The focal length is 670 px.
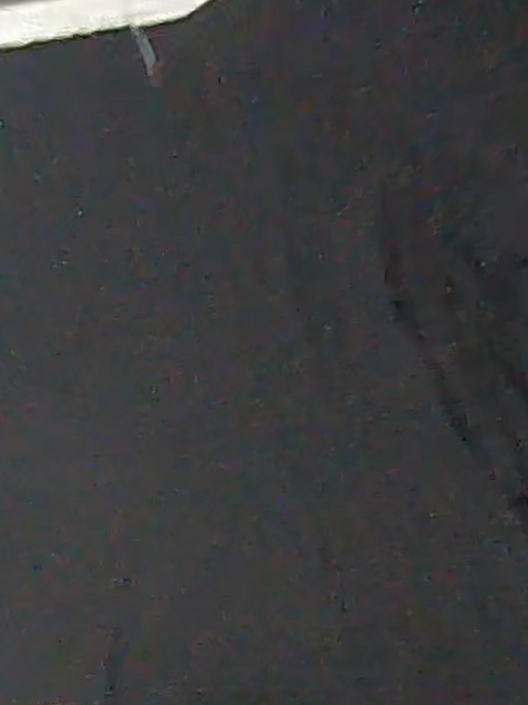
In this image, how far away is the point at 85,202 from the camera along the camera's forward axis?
4.993ft

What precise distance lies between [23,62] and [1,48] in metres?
0.05

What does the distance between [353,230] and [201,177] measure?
1.169 feet

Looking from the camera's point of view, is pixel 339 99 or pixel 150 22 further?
pixel 150 22

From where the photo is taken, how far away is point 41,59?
1454mm

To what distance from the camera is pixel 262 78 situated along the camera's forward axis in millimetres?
1390

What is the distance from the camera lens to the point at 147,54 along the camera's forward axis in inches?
56.86

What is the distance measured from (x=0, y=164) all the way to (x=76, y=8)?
35.0cm

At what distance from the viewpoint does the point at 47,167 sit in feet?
4.92

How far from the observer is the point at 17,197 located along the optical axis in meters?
1.49

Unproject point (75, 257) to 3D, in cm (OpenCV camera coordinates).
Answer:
(-43.5, -20.9, 152.9)

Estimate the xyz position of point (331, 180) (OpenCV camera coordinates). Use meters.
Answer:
(0.121, -0.324, 1.403)

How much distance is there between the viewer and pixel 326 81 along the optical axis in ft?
4.45

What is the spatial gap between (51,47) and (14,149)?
0.21 m

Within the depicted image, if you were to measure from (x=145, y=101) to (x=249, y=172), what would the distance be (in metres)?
0.27

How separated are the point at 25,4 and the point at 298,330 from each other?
2.940ft

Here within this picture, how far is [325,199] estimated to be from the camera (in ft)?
4.64

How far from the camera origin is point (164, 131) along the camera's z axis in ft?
4.89

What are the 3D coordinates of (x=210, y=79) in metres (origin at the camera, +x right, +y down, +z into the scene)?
(-0.118, -0.528, 1.430)
